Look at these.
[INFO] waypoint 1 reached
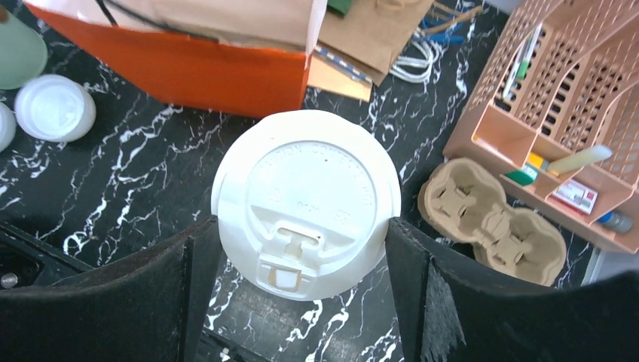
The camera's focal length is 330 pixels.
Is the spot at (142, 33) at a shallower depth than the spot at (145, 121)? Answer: yes
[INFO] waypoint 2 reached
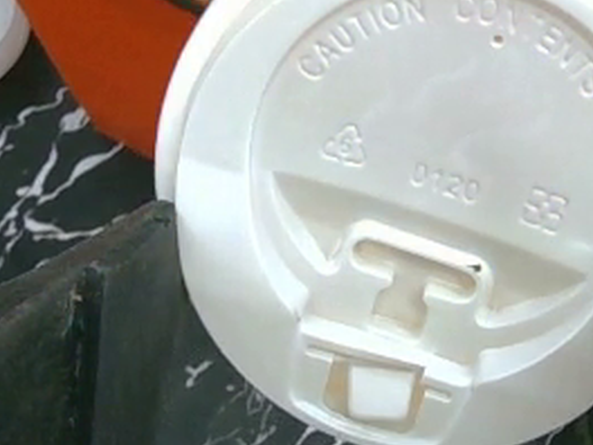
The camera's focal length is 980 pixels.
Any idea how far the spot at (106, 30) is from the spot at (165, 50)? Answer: about 3.6 centimetres
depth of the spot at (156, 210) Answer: about 14.5 centimetres
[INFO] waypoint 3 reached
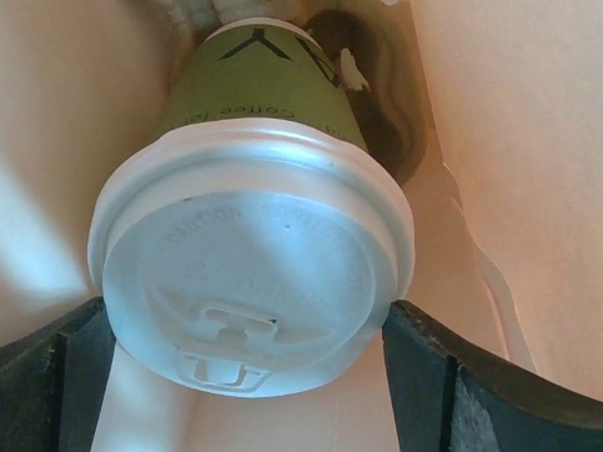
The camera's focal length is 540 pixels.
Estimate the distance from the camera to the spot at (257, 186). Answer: about 11.2 centimetres
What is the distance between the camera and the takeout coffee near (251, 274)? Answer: about 12.5 centimetres
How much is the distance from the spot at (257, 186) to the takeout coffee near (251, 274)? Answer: about 2.3 centimetres
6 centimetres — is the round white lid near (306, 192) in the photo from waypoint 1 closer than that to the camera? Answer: no
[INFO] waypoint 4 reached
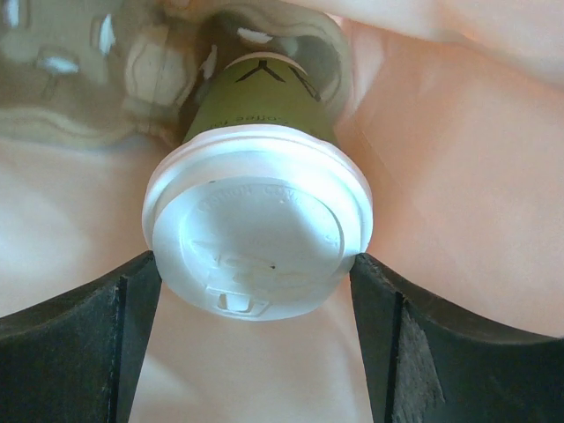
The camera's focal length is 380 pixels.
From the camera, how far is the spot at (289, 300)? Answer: about 15.0 centimetres
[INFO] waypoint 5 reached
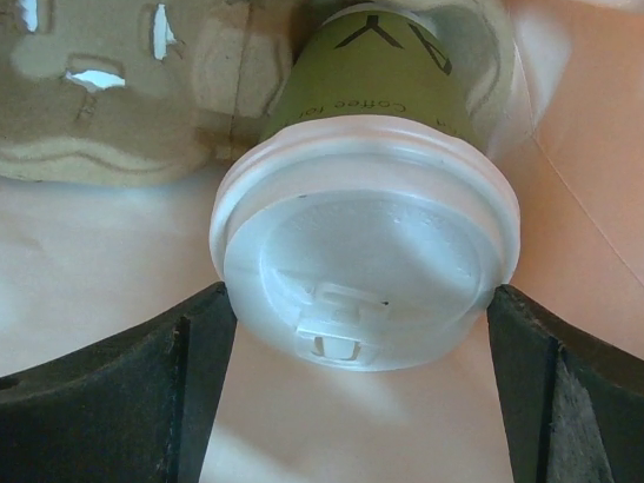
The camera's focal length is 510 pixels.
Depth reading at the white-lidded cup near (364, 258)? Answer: about 12.5 centimetres
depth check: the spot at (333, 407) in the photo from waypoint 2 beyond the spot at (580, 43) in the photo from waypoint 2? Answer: yes
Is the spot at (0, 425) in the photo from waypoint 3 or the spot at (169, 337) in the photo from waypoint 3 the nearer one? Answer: the spot at (0, 425) in the photo from waypoint 3
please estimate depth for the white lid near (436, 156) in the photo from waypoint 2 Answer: about 14.1 centimetres
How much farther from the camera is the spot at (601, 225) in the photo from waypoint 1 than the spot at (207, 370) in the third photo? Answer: 38.3 centimetres
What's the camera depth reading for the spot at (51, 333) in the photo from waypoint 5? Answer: about 23.9 centimetres
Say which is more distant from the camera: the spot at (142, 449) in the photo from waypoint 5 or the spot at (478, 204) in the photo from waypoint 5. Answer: the spot at (478, 204) in the photo from waypoint 5
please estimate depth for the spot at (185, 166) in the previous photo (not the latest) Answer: about 12.2 centimetres
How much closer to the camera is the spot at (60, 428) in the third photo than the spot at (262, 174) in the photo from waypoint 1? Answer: 3.3 centimetres
